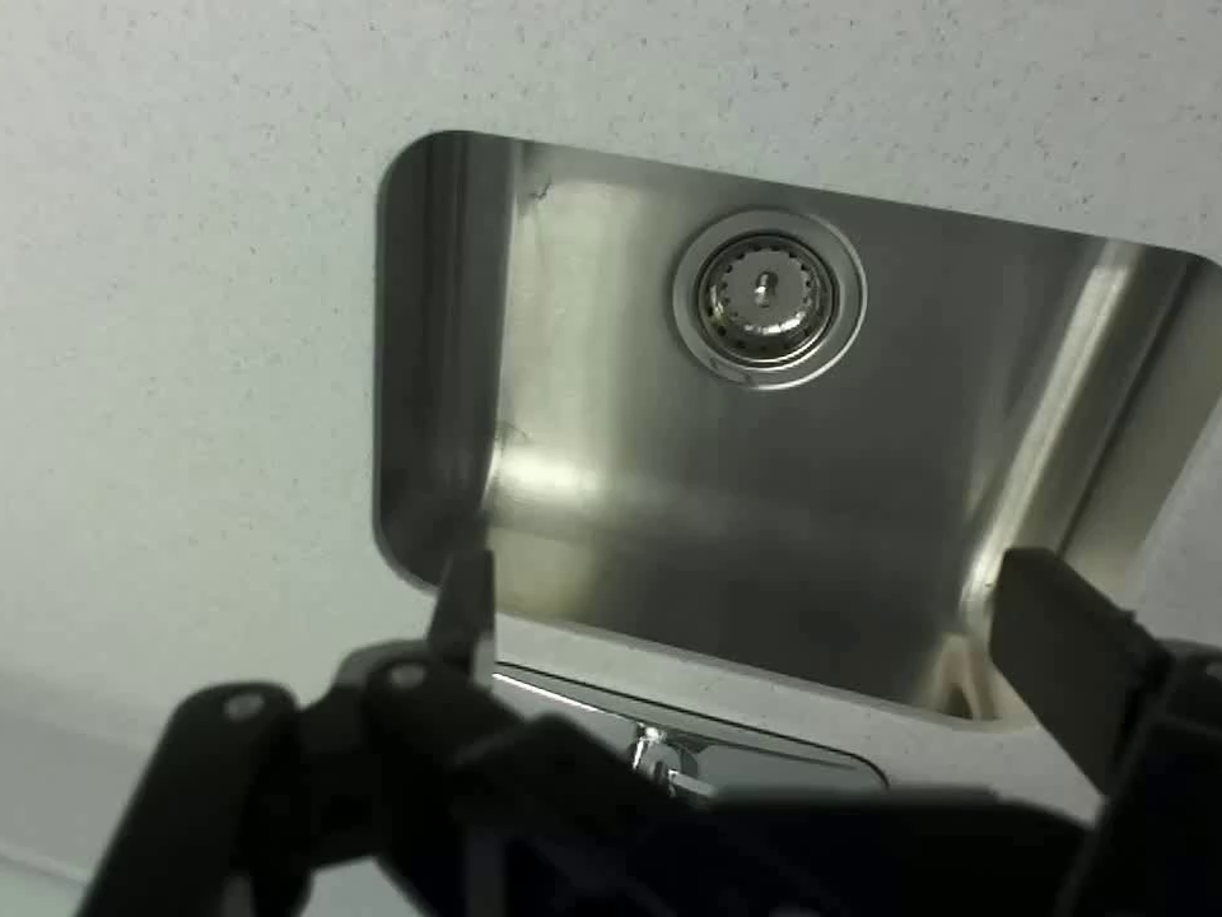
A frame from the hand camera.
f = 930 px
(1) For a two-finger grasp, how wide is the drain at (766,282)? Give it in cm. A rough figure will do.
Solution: The drain at (766,282) has a width of 11 centimeters.
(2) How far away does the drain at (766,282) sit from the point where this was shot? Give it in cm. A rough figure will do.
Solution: Seen from the camera, the drain at (766,282) lies at a depth of 58 centimeters.
